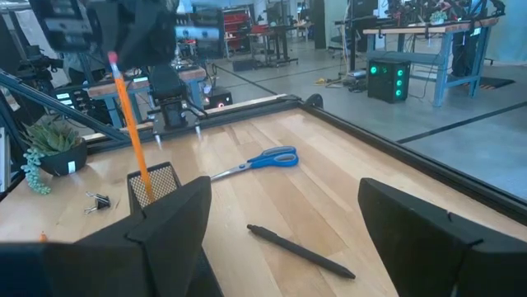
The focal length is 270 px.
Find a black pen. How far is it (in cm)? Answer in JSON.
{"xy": [260, 231], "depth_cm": 34.8}
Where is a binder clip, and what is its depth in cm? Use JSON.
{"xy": [103, 203], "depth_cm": 45.9}
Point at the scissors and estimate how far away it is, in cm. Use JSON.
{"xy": [278, 157], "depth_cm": 51.9}
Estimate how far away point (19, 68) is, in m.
1.758
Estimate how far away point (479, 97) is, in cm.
316.2
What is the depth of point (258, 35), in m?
4.218
